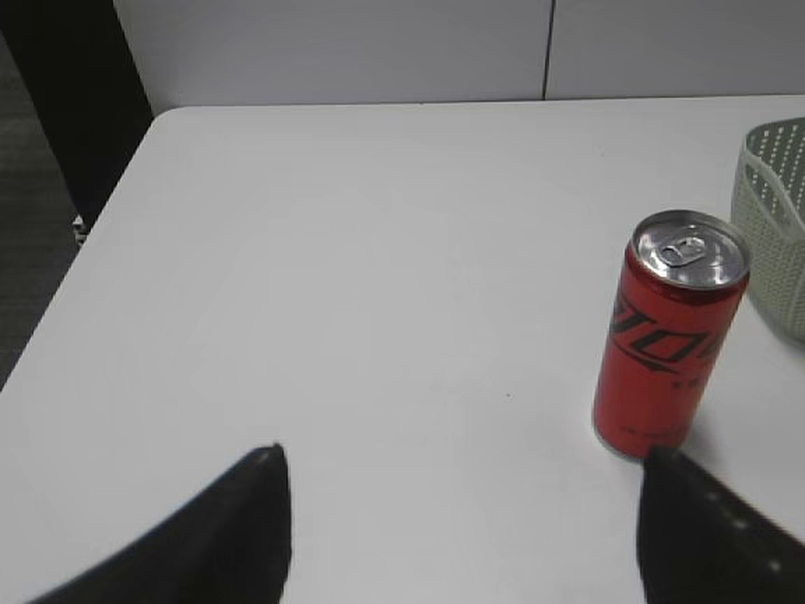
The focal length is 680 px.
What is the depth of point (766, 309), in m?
0.47
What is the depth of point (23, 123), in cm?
190.9
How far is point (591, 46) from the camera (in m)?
0.67
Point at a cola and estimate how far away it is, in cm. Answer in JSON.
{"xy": [668, 340], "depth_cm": 33.1}
